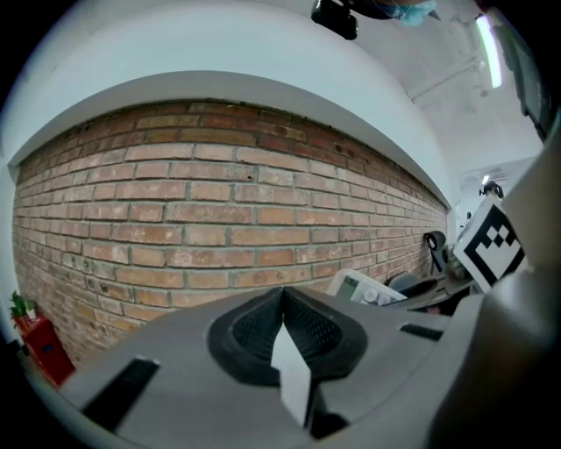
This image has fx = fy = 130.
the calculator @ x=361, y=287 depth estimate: 155 millimeters
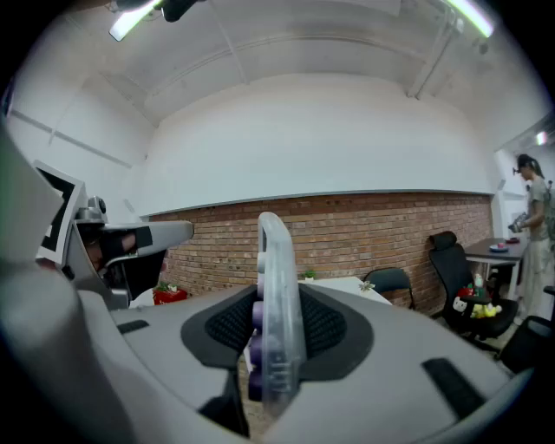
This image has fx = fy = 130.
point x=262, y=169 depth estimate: 1002 millimeters
